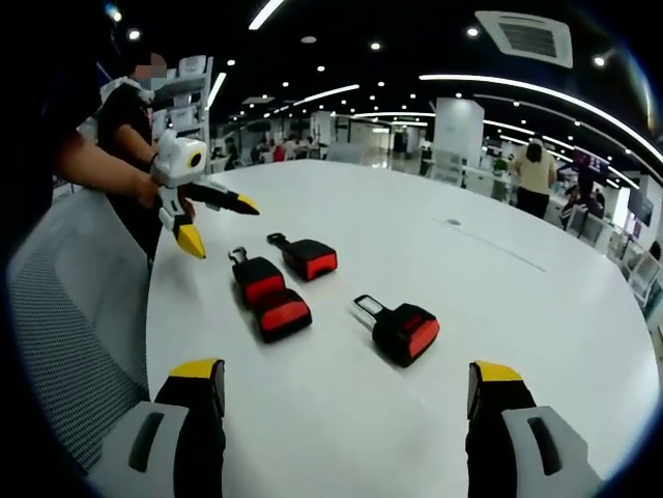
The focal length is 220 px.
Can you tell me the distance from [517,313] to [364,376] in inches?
8.66

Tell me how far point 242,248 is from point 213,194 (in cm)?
10.2

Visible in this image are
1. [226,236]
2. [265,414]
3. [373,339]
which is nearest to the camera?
[265,414]

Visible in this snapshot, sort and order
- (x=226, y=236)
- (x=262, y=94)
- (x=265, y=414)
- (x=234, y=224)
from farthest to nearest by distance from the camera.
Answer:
(x=262, y=94) → (x=234, y=224) → (x=226, y=236) → (x=265, y=414)

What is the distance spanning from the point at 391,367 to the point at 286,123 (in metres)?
7.274

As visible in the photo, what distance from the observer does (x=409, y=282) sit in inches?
10.79

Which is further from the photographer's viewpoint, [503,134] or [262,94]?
[262,94]

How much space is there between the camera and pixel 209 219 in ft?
1.572

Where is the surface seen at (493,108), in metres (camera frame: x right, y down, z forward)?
(3.732, -3.581, 3.400)

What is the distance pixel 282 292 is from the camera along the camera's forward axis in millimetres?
213

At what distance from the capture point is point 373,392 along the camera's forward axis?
0.488 ft

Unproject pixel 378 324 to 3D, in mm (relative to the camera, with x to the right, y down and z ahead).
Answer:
(35, 61, 189)

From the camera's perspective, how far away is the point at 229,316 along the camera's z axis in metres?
0.215

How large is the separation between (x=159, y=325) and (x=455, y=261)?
1.412ft

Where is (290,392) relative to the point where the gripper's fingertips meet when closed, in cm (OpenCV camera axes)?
(-4.2, 4.6, 2.1)

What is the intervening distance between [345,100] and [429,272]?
275.84 inches

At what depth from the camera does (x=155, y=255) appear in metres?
0.329

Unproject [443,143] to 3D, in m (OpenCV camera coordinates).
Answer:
(2.303, -2.484, 3.992)

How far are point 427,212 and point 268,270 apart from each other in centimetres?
44.3

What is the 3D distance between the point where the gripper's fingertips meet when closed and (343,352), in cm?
6.4

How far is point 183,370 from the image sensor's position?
0.076 m

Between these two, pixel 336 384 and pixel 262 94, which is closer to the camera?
pixel 336 384

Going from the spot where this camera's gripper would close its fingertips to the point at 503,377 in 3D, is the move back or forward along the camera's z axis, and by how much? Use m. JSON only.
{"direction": "back", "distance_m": 0.056}

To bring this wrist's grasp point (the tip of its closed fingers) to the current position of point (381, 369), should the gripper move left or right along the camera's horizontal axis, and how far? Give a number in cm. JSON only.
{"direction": "right", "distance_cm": 3.2}

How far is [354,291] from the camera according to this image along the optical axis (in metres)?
0.260

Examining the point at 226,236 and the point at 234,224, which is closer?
the point at 226,236

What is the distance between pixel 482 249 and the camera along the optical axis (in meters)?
0.361
